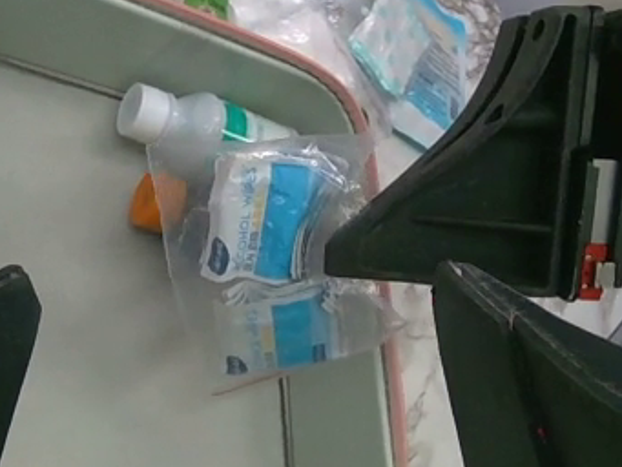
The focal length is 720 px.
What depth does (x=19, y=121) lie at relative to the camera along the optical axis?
0.339 m

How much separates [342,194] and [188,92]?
0.151 metres

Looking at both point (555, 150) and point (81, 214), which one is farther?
point (81, 214)

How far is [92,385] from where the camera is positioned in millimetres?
329

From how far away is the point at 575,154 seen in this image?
248 millimetres

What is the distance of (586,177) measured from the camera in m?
0.242

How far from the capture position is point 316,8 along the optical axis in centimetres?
52.9

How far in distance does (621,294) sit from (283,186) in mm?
583

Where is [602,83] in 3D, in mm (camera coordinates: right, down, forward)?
(101, -52, 250)

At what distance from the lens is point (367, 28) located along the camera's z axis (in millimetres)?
536

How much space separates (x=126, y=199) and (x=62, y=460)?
0.429 ft

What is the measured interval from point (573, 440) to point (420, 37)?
54.4 cm

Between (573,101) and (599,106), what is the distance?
13mm

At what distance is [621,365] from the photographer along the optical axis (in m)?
0.094

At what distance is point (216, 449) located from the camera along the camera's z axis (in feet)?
1.197

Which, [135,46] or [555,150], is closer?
[555,150]

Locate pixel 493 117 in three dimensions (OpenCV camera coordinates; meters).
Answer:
(0.065, -0.042, 0.259)

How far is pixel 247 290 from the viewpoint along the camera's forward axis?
0.877 ft

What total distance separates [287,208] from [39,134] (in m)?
0.155

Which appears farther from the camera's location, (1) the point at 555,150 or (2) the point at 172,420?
(2) the point at 172,420

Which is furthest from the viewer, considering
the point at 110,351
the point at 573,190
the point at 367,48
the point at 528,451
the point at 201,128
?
the point at 367,48

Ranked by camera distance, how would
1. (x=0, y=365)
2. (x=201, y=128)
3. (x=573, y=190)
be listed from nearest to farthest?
1. (x=0, y=365)
2. (x=573, y=190)
3. (x=201, y=128)

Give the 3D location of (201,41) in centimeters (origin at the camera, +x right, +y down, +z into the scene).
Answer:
(-5.4, -9.5, 34.4)
